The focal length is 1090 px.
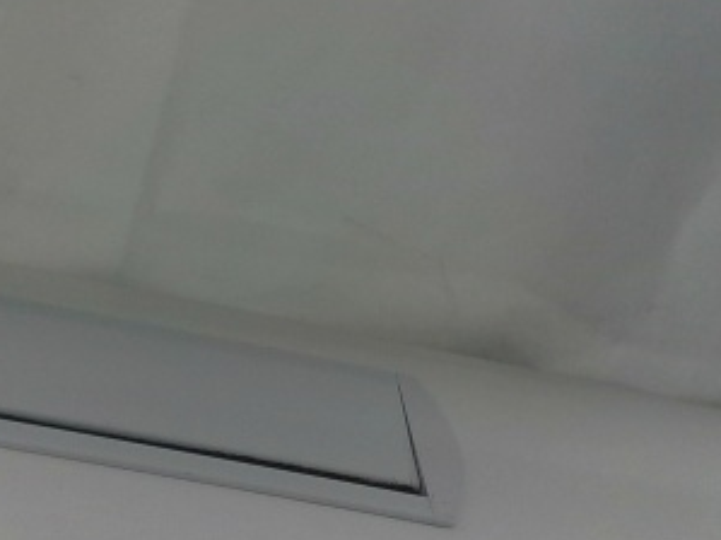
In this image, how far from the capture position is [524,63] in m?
0.52

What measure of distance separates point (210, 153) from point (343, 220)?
7.7 centimetres

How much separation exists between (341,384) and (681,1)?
9.29 inches

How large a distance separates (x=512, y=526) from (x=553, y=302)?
177mm

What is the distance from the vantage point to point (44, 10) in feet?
1.60

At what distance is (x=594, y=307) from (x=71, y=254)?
278 mm

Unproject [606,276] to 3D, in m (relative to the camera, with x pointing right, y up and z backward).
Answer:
(0.129, -0.003, -0.587)

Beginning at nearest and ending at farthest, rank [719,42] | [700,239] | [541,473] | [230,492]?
[230,492] → [541,473] → [719,42] → [700,239]

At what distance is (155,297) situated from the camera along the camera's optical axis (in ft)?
1.83

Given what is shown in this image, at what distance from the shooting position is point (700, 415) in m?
0.55

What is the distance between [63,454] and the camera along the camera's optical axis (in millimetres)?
403

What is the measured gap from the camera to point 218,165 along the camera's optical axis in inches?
21.00

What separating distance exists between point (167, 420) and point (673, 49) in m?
0.29

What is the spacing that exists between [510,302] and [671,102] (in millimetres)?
131

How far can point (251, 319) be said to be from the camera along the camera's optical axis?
567mm

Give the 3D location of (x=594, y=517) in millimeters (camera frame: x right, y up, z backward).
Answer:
(96, -102, -461)

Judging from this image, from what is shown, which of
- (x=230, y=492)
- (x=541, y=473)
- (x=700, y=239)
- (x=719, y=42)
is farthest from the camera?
(x=700, y=239)

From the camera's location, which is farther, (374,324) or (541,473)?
(374,324)

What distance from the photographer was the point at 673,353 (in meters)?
0.61

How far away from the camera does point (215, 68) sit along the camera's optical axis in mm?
508

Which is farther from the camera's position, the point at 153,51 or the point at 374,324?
the point at 374,324

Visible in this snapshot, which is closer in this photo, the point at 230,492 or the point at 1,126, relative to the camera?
the point at 230,492

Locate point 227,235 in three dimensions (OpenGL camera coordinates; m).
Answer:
(-0.068, 0.018, -0.553)
